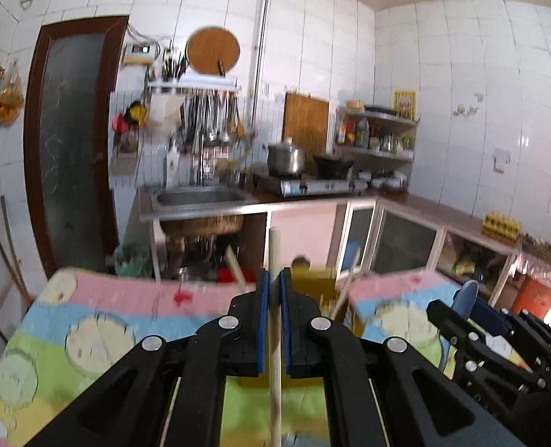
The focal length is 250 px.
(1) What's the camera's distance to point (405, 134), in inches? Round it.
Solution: 74 inches from the camera.
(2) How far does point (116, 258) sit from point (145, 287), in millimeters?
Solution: About 944 millimeters, straight-line.
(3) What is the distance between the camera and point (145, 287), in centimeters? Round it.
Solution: Roughly 47 centimeters.
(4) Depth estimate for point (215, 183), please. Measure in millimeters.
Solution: Looks like 1539 millimeters.
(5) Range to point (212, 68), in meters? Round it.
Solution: Around 1.30 meters.
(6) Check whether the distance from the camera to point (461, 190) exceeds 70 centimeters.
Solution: Yes.
